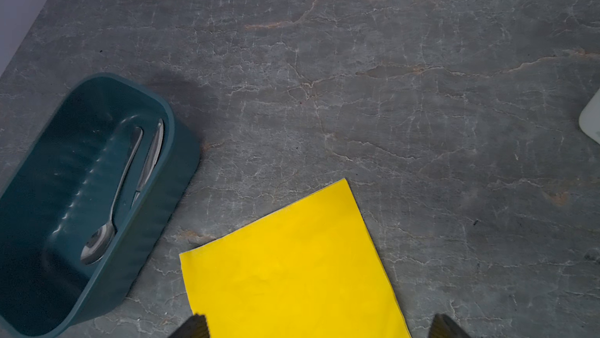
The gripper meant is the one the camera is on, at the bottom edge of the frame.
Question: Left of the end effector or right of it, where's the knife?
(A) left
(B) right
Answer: (A) left

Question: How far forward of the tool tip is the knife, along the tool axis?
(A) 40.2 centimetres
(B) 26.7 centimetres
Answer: (B) 26.7 centimetres

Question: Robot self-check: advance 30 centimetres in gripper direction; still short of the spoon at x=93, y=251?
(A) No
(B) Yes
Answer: (A) No

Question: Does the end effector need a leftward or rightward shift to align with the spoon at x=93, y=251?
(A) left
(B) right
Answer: (A) left

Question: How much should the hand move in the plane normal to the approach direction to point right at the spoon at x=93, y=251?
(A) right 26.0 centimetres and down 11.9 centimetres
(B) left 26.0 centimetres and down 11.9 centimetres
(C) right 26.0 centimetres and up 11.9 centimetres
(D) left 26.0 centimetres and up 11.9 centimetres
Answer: (B) left 26.0 centimetres and down 11.9 centimetres

